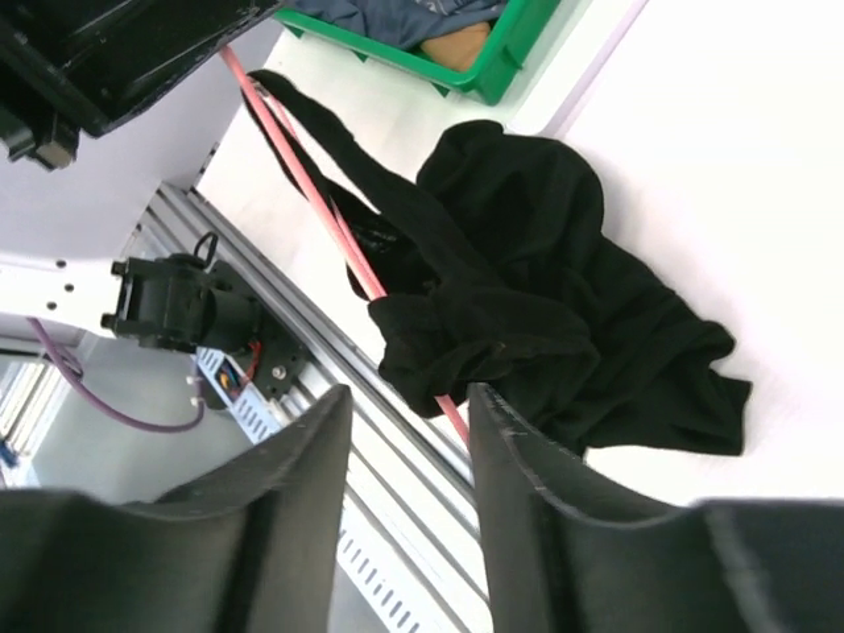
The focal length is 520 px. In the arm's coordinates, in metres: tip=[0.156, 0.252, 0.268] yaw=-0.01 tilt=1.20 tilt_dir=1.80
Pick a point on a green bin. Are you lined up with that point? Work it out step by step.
Green bin: at (517, 29)
Where the gripper would land, going straight down: (587, 428)
Gap right in the picture ≈ -0.027 m
Gap up in the picture ≈ 0.317 m
Picture right, in the arm's axes = (cos(yaw), sin(yaw)) = (cos(-0.01), sin(-0.01)) = (1.000, -0.010)
Picture up, in the arm's axes = (-sin(yaw), cos(yaw)) = (0.010, 1.000)
Move = gap right × picture right + gap up × picture up = -0.027 × (1.000, -0.010) + 0.317 × (0.010, 1.000) = (-0.024, 0.317) m
Target = tip + move = (0.156, 0.252) + (-0.024, 0.317) = (0.132, 0.569) m
Distance to move = √((-0.024)² + 0.317²) = 0.318 m
Lined up (within 0.02 m)? 0.318 ≥ 0.02, so no
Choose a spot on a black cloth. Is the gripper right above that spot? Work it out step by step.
Black cloth: at (634, 372)
Where the gripper would land, going straight down: (587, 428)
Gap right in the picture ≈ 0.034 m
Gap up in the picture ≈ 0.031 m
Picture right, in the arm's axes = (cos(yaw), sin(yaw)) = (cos(-0.01), sin(-0.01)) = (1.000, -0.010)
Picture up, in the arm's axes = (-sin(yaw), cos(yaw)) = (0.010, 1.000)
Move = gap right × picture right + gap up × picture up = 0.034 × (1.000, -0.010) + 0.031 × (0.010, 1.000) = (0.034, 0.031) m
Target = tip + move = (0.156, 0.252) + (0.034, 0.031) = (0.190, 0.283) m
Distance to move = √(0.034² + 0.031²) = 0.046 m
Lined up (within 0.02 m)? 0.046 ≥ 0.02, so no
